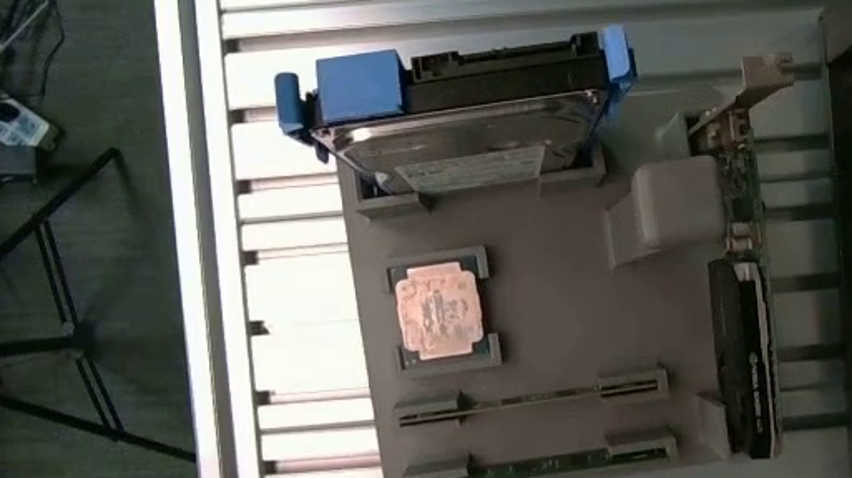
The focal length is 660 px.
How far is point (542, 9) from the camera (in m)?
0.366
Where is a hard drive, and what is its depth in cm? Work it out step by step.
Location: (452, 121)
Edge pixels: (289, 135), (616, 101)
Apparent size = sqrt((616 - 289)^2 + (135 - 101)^2) = 329 px
True size ≈ 11.2 cm
Depth = focal length * true size / apparent size = 660 * 11.2 / 329 = 22.5 cm
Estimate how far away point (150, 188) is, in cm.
118.4
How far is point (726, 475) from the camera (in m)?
0.371
